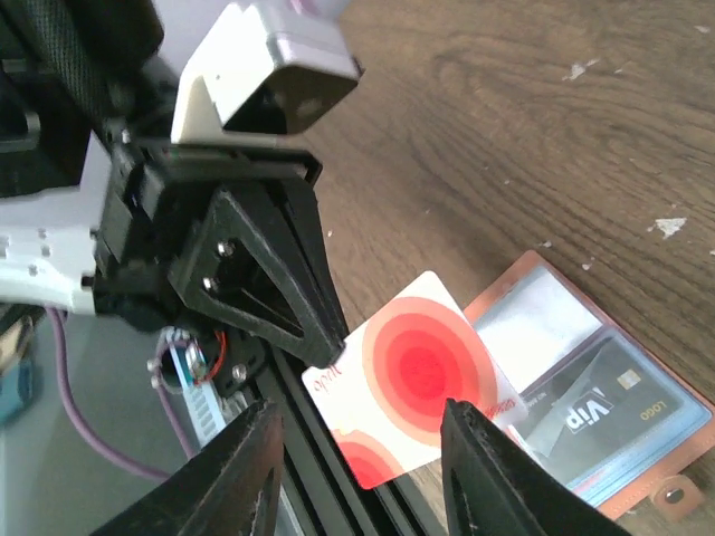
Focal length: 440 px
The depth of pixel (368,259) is 41.8 cm.
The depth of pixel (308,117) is 17.3 cm.
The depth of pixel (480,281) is 35.2 cm.
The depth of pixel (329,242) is 45.1 cm.
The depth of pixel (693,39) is 33.3 cm.
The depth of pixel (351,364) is 17.0 cm.
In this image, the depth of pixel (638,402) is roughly 26.0 cm.
